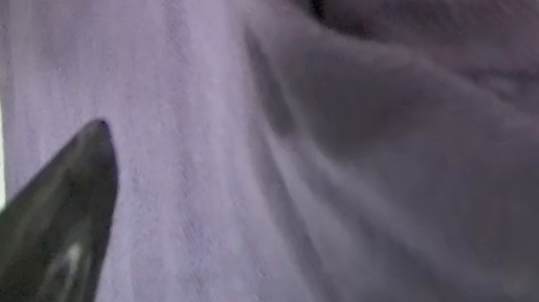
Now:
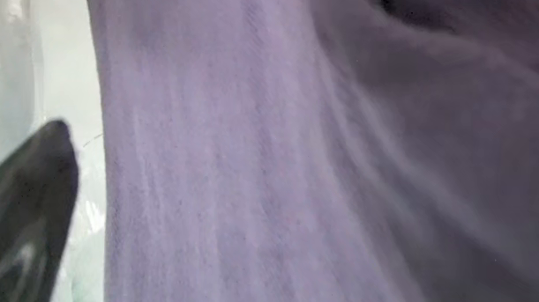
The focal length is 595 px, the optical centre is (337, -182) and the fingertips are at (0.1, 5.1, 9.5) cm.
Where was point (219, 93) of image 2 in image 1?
[137, 114]
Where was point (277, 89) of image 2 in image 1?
[200, 107]
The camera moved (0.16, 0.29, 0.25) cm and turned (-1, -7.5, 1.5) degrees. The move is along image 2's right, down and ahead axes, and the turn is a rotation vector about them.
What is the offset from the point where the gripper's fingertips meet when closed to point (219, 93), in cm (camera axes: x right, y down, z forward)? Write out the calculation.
Match in image 1: (137, 114)
Lens distortion: small
With the camera's turn undone = (137, 114) rotated by (1, 7.5, -1.5) degrees = (229, 96)
Shift in x = 229 - 219 = 10 px
Pixels from centre = 229 - 337 = -108 px
Depth = (focal length * move right - pixels from centre * move ahead) / shift = (595 * 0.16 - (-108) * 0.25) / 10 = (95.2 - (-27)) / 10 = 122.2 / 10 = 12.2 cm
Right of the camera ≈ -2.4 cm
Down from the camera ≈ 5.3 cm
From the fingertips = (right, down, depth) - fingertips = (-2.4, 5.3, 12.2) - (0.1, 5.1, 9.5) = (-2.5, 0.2, 2.7) cm
Between the fingers? no
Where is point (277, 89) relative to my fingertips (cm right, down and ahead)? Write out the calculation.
Match in image 1: (200, 107)
Lens distortion: small, but non-square pixels can throw off triangulation
Depth ≈ 10.7 cm
Right of the camera ≈ -1.1 cm
Down from the camera ≈ 4.6 cm
From the fingertips = (right, down, depth) - fingertips = (-1.1, 4.6, 10.7) - (0.1, 5.1, 9.5) = (-1.2, -0.5, 1.2) cm
Between the fingers? maybe
